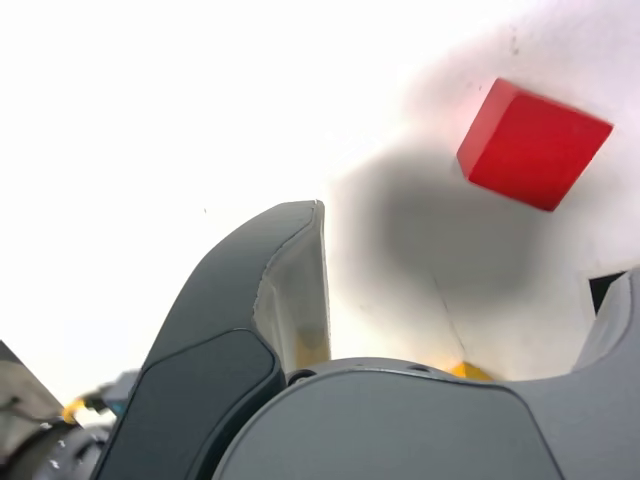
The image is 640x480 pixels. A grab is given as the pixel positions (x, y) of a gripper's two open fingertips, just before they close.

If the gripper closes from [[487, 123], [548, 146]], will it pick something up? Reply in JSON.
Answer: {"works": false, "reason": "too_narrow"}

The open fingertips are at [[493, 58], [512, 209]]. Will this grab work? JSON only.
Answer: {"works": true}

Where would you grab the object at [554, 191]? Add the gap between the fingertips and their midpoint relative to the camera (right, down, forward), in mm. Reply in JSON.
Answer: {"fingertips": [[468, 208], [587, 49]], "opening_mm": 82, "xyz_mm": [95, -48, 180]}

